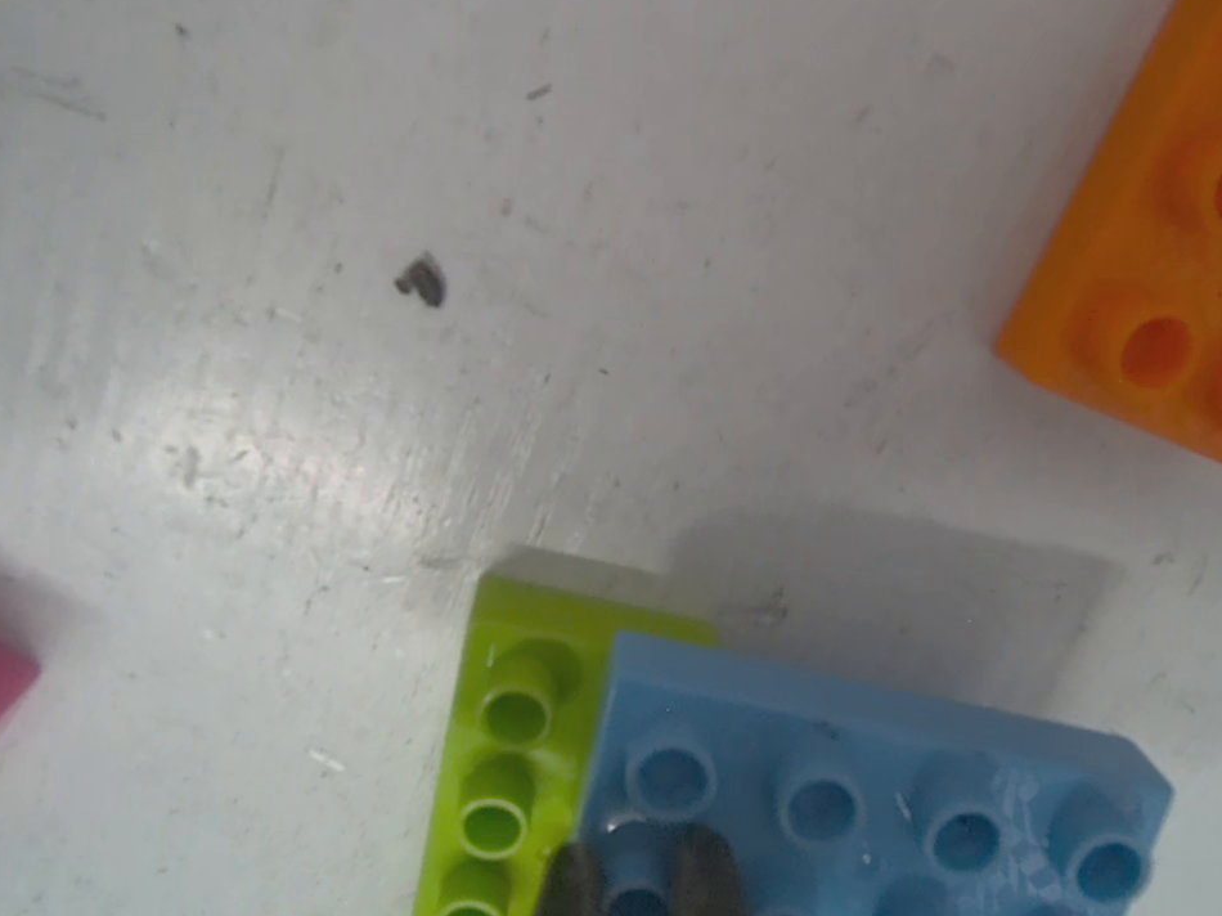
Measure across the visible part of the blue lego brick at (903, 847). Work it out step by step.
True span ≈ 5.9 cm
Endpoints: (589, 785), (1135, 894)
Apparent span = sqrt((1135 - 589)^2 + (894 - 785)^2) = 557 px
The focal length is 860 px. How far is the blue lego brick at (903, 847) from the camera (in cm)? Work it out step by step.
Distance = focal length * true span / apparent span = 860 * 5.9 / 557 = 9.1 cm
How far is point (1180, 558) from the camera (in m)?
0.11
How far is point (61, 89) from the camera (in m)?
0.09
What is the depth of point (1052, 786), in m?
0.09
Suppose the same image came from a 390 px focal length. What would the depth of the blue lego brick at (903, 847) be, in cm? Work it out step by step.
Distance = focal length * true span / apparent span = 390 * 5.9 / 557 = 4.1 cm
